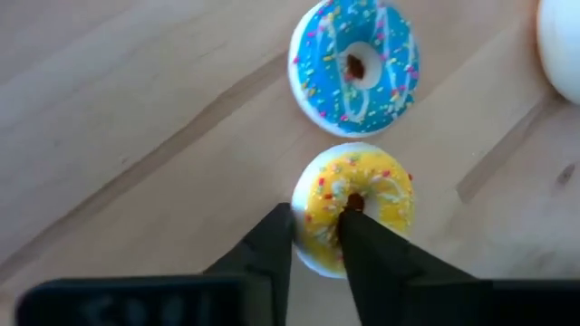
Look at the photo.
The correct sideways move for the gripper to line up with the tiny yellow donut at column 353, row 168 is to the right.
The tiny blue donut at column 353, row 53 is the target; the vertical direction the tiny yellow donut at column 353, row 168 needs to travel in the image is up.
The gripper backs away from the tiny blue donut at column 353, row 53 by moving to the left.
